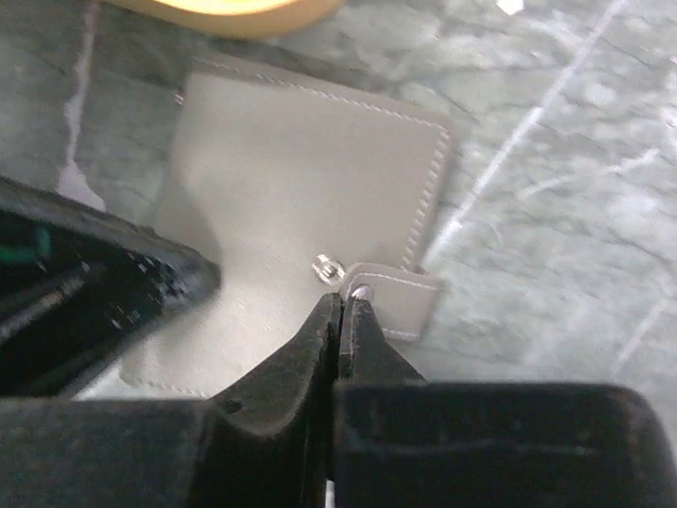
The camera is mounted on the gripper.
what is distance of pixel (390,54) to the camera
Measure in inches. 6.3 in.
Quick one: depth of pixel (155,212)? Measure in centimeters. 17.0 cm.
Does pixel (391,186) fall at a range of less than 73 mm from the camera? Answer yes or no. No.
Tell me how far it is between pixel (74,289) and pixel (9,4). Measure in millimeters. 93 mm.
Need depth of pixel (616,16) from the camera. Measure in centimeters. 15.5 cm.
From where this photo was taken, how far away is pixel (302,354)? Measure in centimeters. 10.1 cm.
